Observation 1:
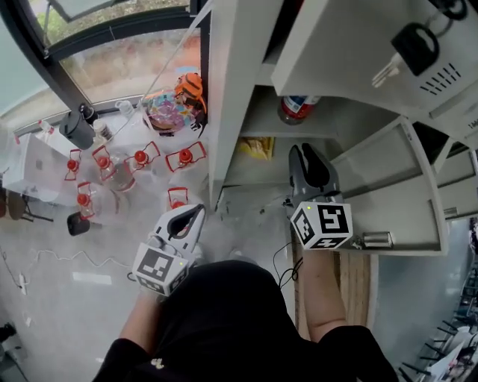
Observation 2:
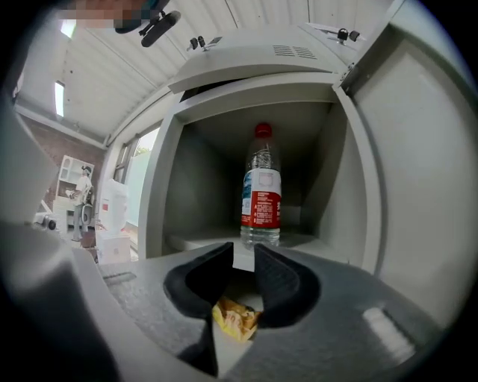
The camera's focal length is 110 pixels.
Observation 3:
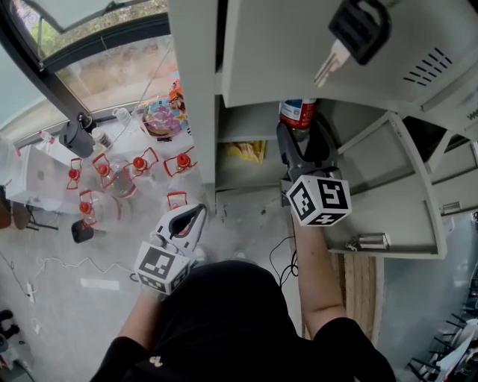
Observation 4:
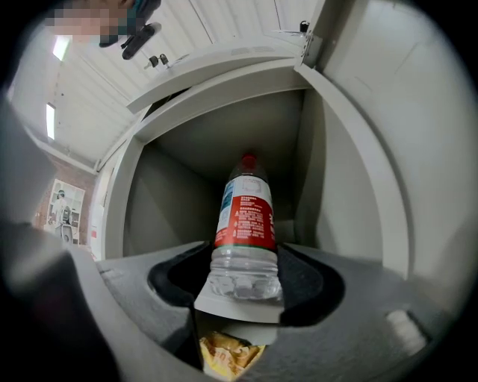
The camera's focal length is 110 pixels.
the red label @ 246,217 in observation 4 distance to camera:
10 cm
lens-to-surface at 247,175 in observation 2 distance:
18 cm
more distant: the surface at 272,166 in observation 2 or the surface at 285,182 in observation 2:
The surface at 285,182 in observation 2
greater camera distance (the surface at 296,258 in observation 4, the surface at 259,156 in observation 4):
The surface at 259,156 in observation 4
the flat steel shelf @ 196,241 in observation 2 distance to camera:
18 cm
